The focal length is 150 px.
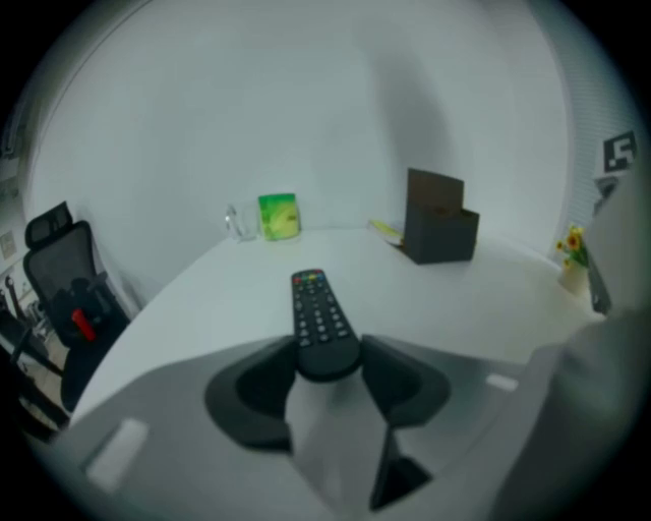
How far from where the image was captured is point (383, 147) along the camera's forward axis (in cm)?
35.4

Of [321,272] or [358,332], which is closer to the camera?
[358,332]

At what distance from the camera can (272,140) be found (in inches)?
12.84

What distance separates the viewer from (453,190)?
0.838 feet

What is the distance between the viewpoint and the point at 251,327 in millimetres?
139

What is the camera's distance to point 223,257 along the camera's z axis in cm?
28.1

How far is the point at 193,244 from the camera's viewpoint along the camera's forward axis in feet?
1.382

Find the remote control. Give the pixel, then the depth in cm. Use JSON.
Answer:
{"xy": [321, 322], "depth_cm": 11.4}

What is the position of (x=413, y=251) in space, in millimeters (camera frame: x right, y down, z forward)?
(155, -16, 255)

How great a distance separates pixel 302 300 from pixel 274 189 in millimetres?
362

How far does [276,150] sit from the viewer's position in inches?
13.33

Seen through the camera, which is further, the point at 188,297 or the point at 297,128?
the point at 297,128

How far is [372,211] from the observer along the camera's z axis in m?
0.439

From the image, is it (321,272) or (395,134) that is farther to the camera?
(395,134)

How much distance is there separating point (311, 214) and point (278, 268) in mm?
236

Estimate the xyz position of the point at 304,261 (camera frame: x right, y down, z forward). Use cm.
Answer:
(-3.9, 0.0, 26.5)

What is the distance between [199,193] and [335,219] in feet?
1.367

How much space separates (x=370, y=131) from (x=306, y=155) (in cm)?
18.6
